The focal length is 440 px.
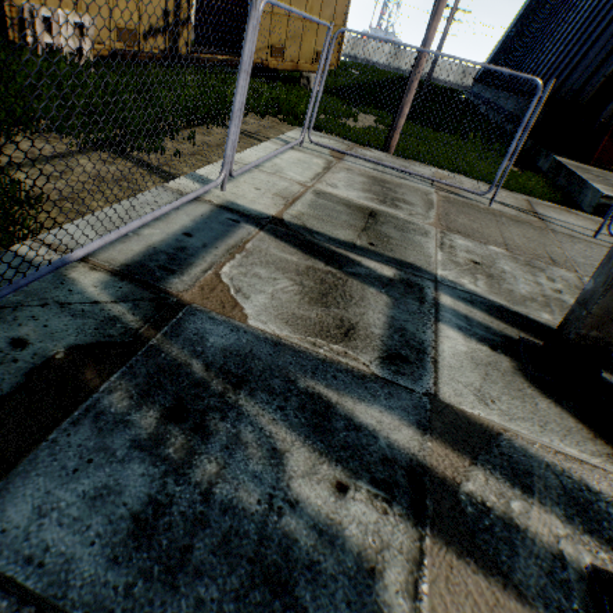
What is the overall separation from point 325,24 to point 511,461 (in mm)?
7013

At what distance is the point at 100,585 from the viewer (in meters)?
1.68

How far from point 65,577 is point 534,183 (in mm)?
12247

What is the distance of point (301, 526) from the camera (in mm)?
2114

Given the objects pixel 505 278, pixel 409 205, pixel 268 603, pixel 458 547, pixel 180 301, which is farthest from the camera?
pixel 409 205

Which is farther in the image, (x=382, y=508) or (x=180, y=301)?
(x=180, y=301)

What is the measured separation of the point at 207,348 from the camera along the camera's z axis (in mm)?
2936

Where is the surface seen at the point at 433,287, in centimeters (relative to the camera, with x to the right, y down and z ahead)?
(129, -21, 470)

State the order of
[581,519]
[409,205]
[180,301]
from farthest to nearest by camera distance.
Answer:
[409,205] > [180,301] > [581,519]

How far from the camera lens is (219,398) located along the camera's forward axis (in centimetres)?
261

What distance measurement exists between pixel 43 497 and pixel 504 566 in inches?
83.5

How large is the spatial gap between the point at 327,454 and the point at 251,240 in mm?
2580

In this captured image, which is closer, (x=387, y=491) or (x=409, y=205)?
(x=387, y=491)

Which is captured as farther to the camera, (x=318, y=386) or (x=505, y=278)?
(x=505, y=278)

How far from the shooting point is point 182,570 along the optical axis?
5.93ft

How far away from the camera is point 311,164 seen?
7737 millimetres

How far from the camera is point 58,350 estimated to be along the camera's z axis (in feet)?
8.38

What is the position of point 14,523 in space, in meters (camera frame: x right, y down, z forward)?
(-1.17, 0.86, 1.75)

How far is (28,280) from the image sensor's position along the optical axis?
2.72 m

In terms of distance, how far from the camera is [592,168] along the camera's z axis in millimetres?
13369

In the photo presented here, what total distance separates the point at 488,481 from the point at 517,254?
14.7ft

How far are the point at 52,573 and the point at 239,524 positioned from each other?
0.75m

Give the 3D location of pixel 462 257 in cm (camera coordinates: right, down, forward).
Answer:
(193, -64, 570)
